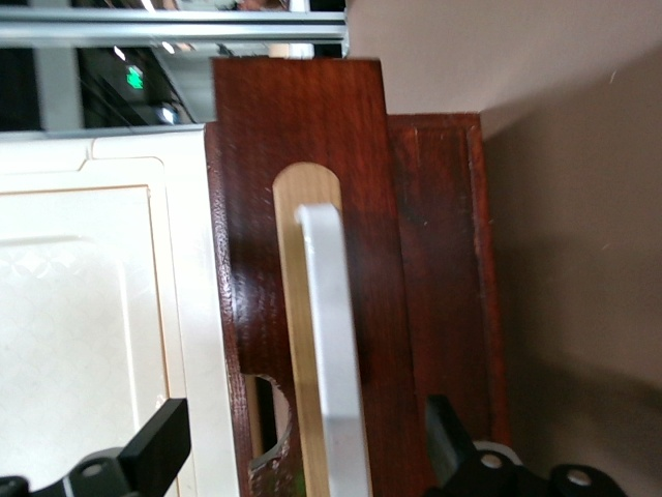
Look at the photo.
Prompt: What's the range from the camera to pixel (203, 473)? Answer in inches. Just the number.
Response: 11

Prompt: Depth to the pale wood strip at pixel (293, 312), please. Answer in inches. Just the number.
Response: 7

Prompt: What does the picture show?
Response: A gripper's view of a white handle on a pale wood backing, mounted on a dark wooden panel beside a white panel.

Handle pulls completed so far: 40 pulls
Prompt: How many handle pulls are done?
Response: 40 pulls

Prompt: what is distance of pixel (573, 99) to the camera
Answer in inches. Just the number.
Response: 8

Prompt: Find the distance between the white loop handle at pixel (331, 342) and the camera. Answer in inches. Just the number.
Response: 6

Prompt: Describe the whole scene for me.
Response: A dark reddish-brown wooden panel stands in the middle, with a pale wood strip and a white bar-like handle on its front. A white panel with raised trim is to the left and a plain brownish wall is to the right. Black gripper fingers come in from the bottom, and a metal rail runs across the top left.

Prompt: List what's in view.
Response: A white panel, dark wooden panels, a pale wood strip with a white handle, a metal rail, a brownish wall and black gripper fingers.

